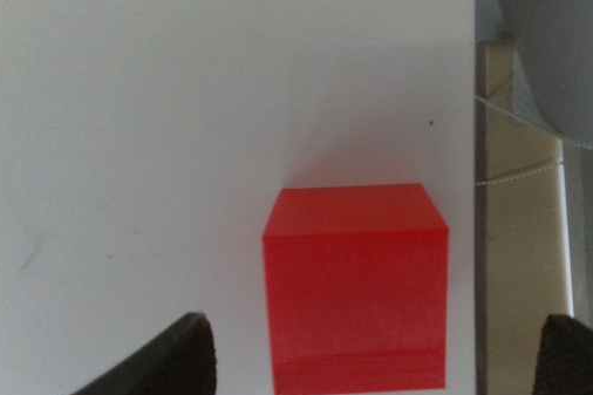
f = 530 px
The left-right offset of the red cube with respect to the end effector is 0.5 cm left.
